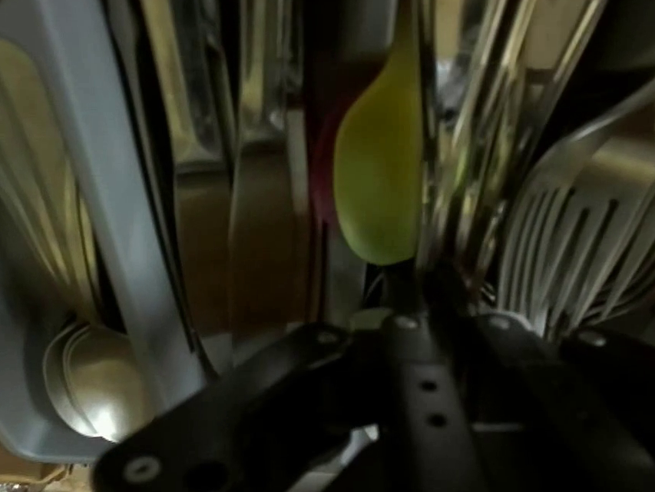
Distance from the thin metal strip located at x=427, y=119 to the grey cutlery tray located at x=74, y=119 in mm?
=> Approximately 80 millimetres
Please report the distance between the lens and the thin metal strip located at x=427, y=119. [mm]
=> Approximately 135 millimetres
Give me the depth of the point at x=3, y=371. [mm]
=> Approximately 209 millimetres
How far back from the lens is the yellow-green spoon-shaped utensil located at x=381, y=172 in mm?
=> Approximately 144 millimetres
I'd like the distance from the camera to the grey cutlery tray located at x=74, y=119. [mm]
=> Approximately 121 millimetres
Depth comparison between the point at x=170, y=328 and the point at x=120, y=274: which is farther?
=> The point at x=170, y=328
Can you tell how far the point at x=140, y=357 is from the camera in mm?
=> Approximately 181 millimetres
